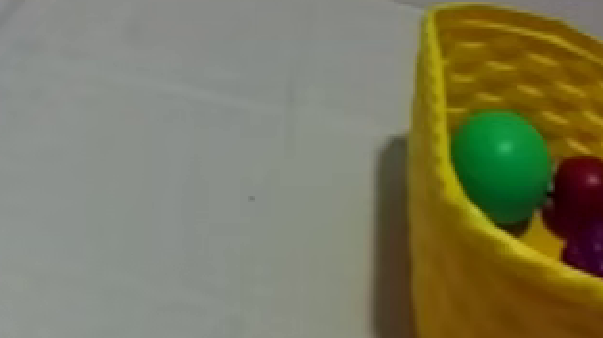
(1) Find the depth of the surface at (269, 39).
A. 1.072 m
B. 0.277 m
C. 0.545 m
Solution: C
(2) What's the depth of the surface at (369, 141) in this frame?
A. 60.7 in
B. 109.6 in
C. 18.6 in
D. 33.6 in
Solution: C
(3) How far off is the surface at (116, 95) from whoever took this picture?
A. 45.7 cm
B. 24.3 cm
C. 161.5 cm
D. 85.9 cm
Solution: A
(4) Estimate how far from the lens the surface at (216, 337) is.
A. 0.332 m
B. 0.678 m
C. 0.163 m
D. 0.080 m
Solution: A
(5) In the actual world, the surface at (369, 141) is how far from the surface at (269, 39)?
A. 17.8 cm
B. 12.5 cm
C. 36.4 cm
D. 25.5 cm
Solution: B
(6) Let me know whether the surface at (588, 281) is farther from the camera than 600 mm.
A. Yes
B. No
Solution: B
